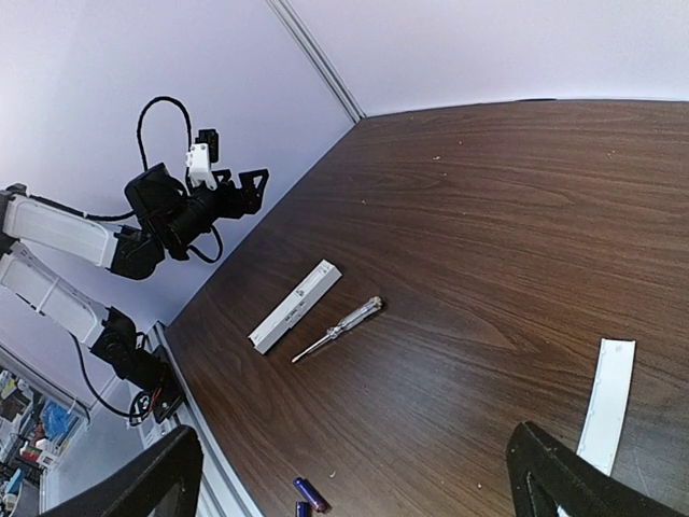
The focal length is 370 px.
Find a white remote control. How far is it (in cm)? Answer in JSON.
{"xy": [295, 306], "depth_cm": 46.7}
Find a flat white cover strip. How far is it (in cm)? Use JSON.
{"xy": [606, 401], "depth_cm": 20.9}
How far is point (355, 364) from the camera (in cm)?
37.6
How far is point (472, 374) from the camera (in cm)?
29.6
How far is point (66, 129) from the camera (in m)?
0.542
